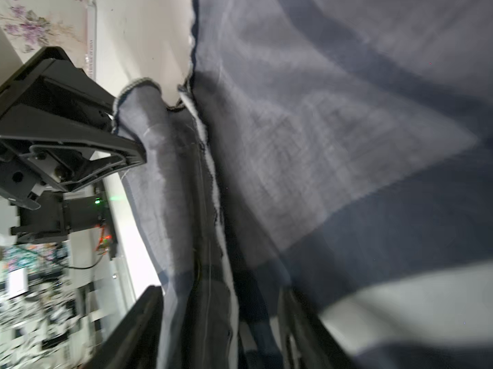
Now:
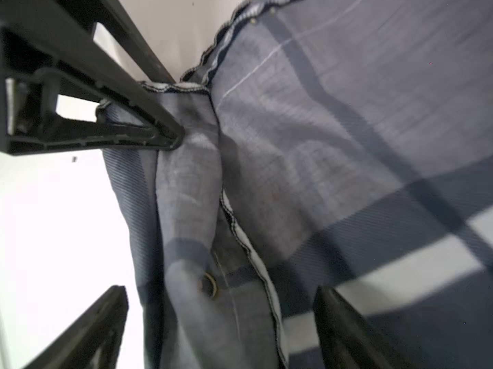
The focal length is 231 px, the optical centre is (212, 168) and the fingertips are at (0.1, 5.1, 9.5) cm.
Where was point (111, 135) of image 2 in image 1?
[104, 166]
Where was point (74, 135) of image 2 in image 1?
[88, 172]
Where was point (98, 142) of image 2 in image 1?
[102, 172]
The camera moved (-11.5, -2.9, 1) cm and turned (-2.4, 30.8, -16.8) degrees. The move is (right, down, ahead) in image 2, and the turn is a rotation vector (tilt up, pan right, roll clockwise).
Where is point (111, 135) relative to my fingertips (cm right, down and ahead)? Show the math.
In image 1: (104, 166)
Lens distortion: small
Corrected for the turn = (104, 166) rotated by (2.4, -30.8, 16.8) degrees = (-115, 76)
Disparity in x = -115 - 111 = -226 px
Pixels from centre = -115 - 212 = -327 px
Depth = (focal length * move right - pixels from centre * move ahead) / disparity = (231 * (-11.5) - (-327) * 1) / (-226) = (-2656.5 - (-327)) / (-226) = -2329.5 / (-226) = 10.3 cm
Right of the camera ~ -4.5 cm
Down from the camera ~ -1.3 cm
From the fingertips = (right, down, depth) - fingertips = (-4.5, -1.3, 10.3) - (0.1, 5.1, 9.5) = (-4.6, -6.4, 0.8) cm
Is that point where the fingertips would close? no
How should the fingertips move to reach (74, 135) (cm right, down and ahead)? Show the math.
In image 1: (88, 172)
Lens distortion: small
Corrected for the turn = (88, 172) rotated by (2.4, -30.8, 16.8) degrees = (-161, 73)
Disparity in x = -161 - 74 = -235 px
Pixels from centre = -161 - 212 = -373 px
Depth = (focal length * move right - pixels from centre * move ahead) / disparity = (231 * (-11.5) - (-373) * 1) / (-235) = (-2656.5 - (-373)) / (-235) = -2283.5 / (-235) = 9.7 cm
Right of the camera = (x - centre x) * depth / focal length = (74 - 212) * 9.7 / 231 = -5.8 cm
Down from the camera = (y - centre y) * depth / focal length = (135 - 168) * 9.7 / 231 = -1.4 cm
From the fingertips = (right, down, depth) - fingertips = (-5.8, -1.4, 9.7) - (0.1, 5.1, 9.5) = (-5.9, -6.5, 0.2) cm
Is that point where the fingertips would close? no
